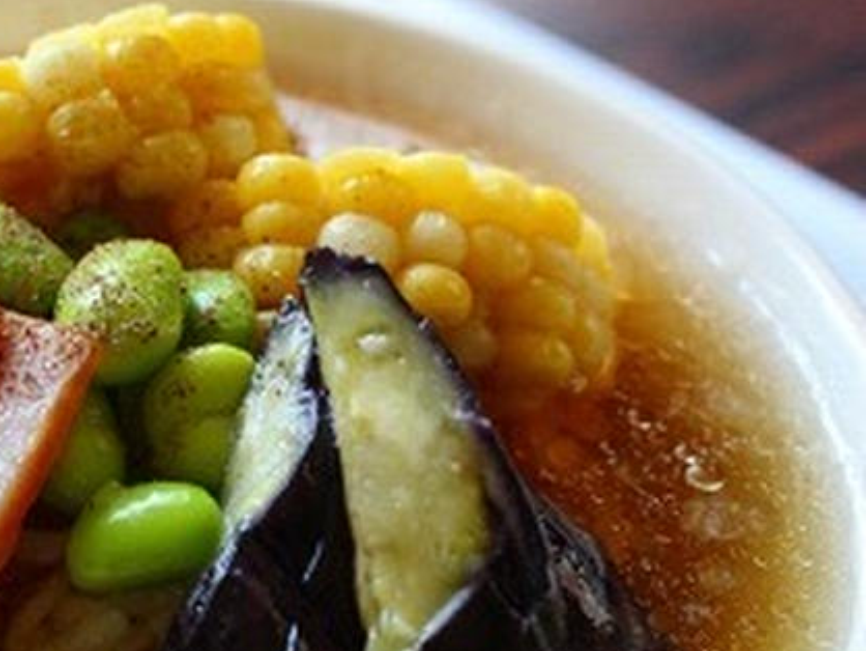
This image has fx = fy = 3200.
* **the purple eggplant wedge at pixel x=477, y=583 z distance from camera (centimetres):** 27.5
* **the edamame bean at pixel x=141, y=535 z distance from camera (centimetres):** 29.2
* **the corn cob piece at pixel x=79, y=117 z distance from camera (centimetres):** 33.0
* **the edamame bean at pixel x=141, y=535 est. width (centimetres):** 0.9
